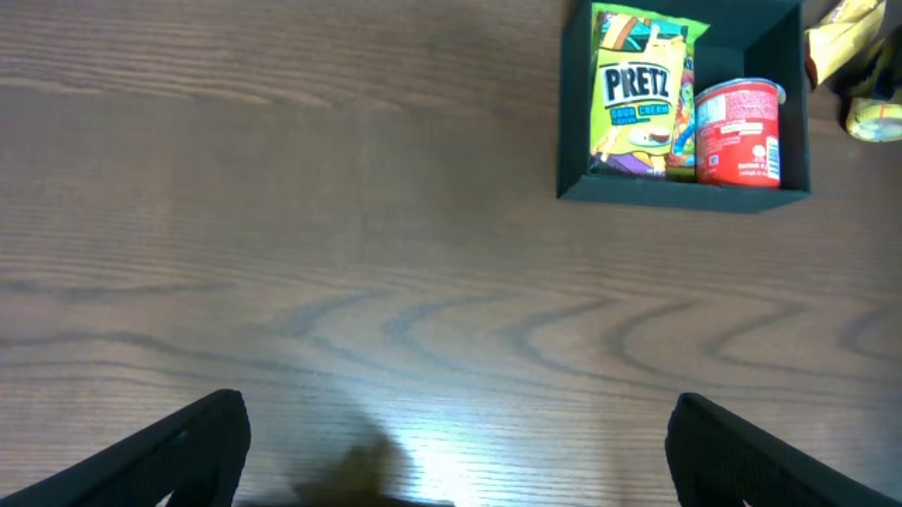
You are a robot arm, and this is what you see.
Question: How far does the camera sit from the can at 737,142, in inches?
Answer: 15.8

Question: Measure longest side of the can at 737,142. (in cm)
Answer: 9.6

